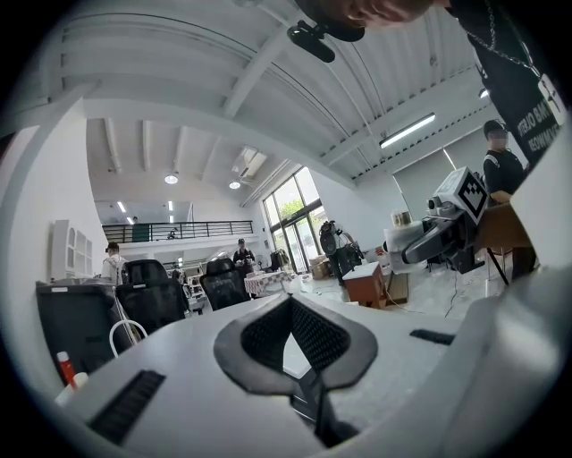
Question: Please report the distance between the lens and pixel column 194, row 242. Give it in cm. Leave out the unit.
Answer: 542

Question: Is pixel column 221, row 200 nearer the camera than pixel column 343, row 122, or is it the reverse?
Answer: pixel column 343, row 122

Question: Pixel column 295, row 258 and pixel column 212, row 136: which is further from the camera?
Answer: pixel column 295, row 258

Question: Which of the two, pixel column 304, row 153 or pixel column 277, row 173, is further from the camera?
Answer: pixel column 277, row 173

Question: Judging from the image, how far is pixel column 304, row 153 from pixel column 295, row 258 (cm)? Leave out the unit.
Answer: 496

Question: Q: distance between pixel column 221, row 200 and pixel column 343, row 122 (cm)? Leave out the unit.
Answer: 694

